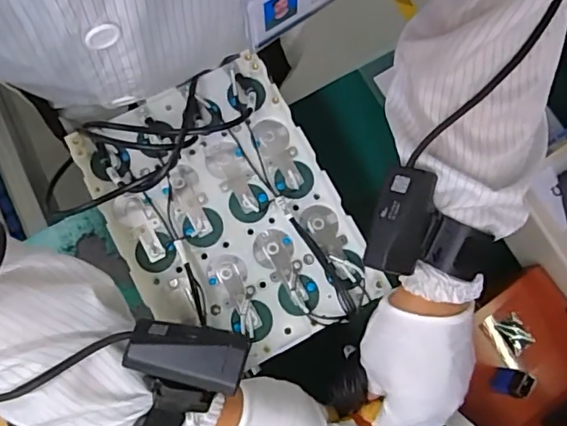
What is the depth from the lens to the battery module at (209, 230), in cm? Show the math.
Edges: (203, 75), (342, 322)
Real size across the line of sight ≈ 22.6 cm
Size in pixels = √((342 - 203)² + (322 - 75)²) = 283 px
Focal length ≈ 550 px
Depth = focal length × real size / size in pixels = 550 × 22.6 / 283 = 43.9 cm
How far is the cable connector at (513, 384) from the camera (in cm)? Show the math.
Edges: (491, 376), (533, 387)
Real size across the line of sight ≈ 3.7 cm
Size in pixels = √((533 - 491)² + (387 - 376)²) = 43 px
Depth = focal length × real size / size in pixels = 550 × 3.7 / 43 = 47.3 cm
